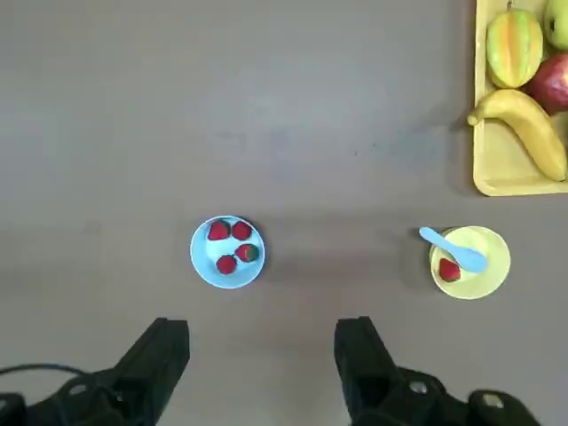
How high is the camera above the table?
0.571 metres
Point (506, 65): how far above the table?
0.051 metres
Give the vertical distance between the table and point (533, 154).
0.024 metres
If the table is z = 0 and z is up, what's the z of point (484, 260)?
0.027 metres
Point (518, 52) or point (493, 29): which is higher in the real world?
point (518, 52)
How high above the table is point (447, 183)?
0.000 metres
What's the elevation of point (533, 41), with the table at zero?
0.064 metres
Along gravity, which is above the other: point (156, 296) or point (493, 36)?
point (493, 36)
